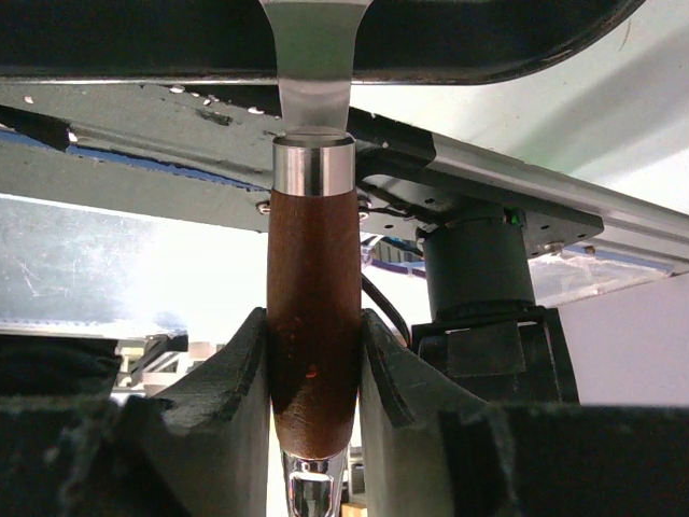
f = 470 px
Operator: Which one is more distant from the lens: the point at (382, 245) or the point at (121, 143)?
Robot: point at (382, 245)
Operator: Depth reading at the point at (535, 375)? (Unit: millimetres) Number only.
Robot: 226
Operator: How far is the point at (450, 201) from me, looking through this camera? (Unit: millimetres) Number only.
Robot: 279
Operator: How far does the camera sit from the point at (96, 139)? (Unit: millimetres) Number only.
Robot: 209
